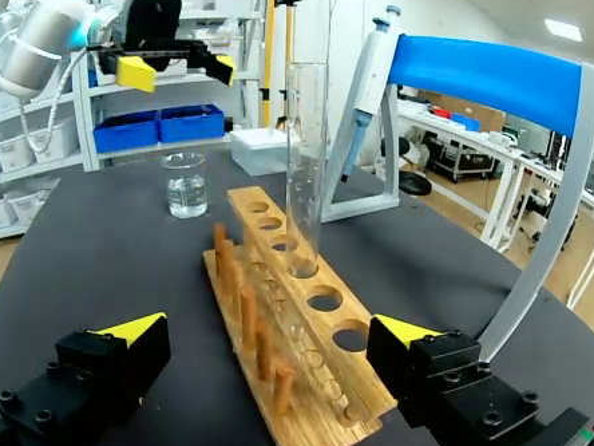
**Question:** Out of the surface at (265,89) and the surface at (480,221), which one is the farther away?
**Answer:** The surface at (480,221).

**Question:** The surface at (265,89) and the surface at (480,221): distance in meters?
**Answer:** 2.08 m.

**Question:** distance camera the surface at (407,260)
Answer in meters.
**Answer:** 0.34 m.

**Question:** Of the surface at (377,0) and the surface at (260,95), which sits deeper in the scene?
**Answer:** The surface at (377,0).

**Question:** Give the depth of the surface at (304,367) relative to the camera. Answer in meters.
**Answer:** 0.19 m.

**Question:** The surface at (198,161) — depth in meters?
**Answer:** 0.38 m.

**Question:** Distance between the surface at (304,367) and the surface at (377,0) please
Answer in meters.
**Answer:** 3.29 m.

